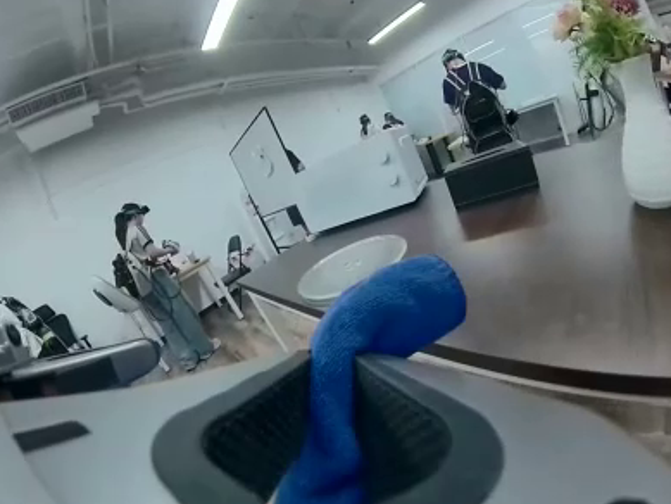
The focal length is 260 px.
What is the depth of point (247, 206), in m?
3.646
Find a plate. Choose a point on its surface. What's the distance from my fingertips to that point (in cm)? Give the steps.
Where the fingertips would meet: pixel (317, 347), depth ≈ 10.7 cm
Plate: pixel (352, 268), depth ≈ 54.8 cm
Forward = object depth − fingertip depth = 54.8 − 10.7 = 44.1 cm
Right of the fingertips ≈ 4.8 cm
Down from the fingertips ≈ 3.9 cm
Straight-line distance = √(forward² + right² + down²) = √(44.1² + 4.8² + 3.9²) = 44.5 cm
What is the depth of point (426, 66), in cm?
465.6
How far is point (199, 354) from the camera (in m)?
2.076
